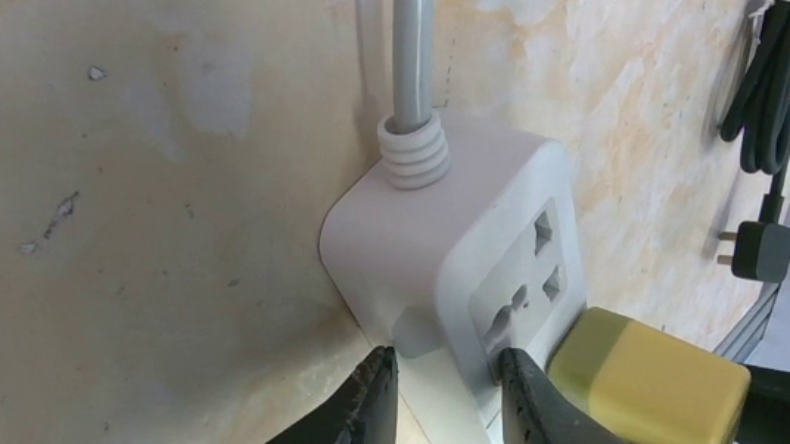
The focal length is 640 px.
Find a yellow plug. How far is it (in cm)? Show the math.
Pixel: (647, 384)
Edges: (556, 351), (736, 427)
Size in the image = sqrt((736 - 556)**2 + (427 - 351)**2) = 195 px
Real size ~ 4.6 cm
Distance = focal length * real size / size in the image = 640 * 4.6 / 195 = 15.1 cm
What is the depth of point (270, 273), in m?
0.12
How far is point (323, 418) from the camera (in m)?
0.10
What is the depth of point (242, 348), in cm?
12.5
